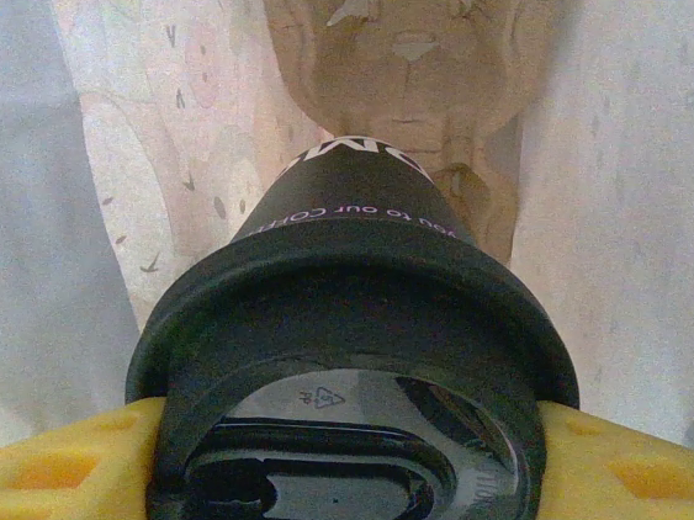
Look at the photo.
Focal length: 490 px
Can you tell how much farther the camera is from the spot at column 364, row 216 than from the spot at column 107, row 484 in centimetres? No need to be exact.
2 cm
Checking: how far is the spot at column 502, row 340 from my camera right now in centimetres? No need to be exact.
8 cm
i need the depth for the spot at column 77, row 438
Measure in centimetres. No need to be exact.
7 cm
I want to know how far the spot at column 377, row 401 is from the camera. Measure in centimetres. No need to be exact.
7 cm
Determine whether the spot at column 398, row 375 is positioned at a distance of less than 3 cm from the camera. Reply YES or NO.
NO
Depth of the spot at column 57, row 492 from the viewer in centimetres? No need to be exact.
6 cm
